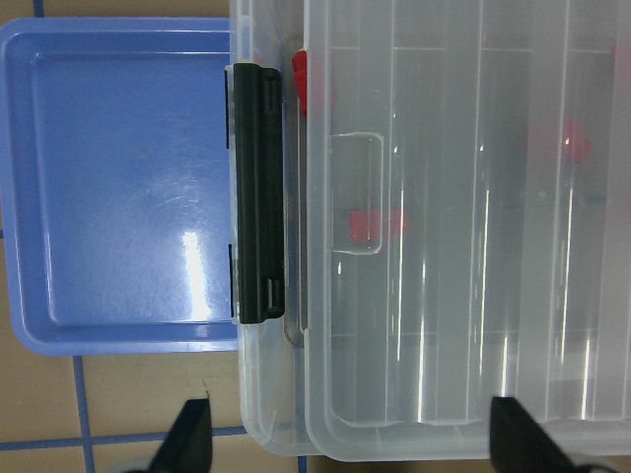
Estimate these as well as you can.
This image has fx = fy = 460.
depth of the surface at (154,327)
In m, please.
0.492
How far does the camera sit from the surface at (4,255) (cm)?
47.9
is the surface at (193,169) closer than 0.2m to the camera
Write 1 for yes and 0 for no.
0
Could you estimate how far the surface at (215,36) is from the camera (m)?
0.448
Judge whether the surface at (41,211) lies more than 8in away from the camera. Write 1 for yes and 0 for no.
1
